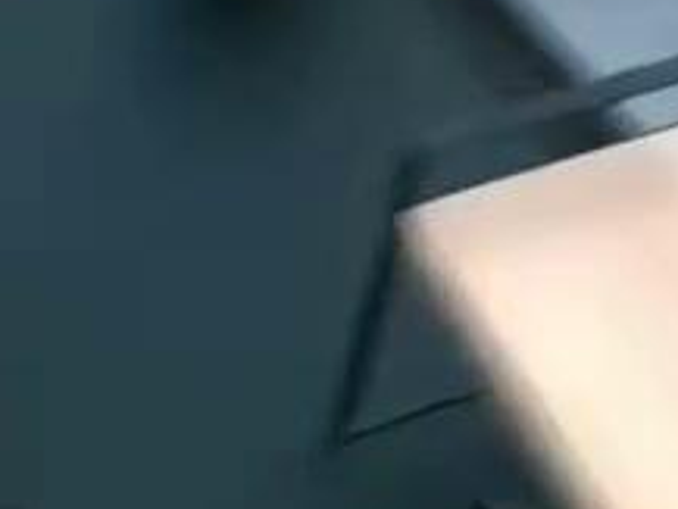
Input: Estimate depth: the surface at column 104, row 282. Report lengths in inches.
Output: 20.0 inches
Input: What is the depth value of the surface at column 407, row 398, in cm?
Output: 48.6 centimeters
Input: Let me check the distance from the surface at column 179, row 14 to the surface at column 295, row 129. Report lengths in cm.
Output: 12.2 centimeters
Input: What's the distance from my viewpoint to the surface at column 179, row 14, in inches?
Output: 25.4 inches
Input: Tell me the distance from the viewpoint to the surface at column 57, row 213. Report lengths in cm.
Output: 53.3 centimeters
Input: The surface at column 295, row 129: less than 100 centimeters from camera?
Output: yes
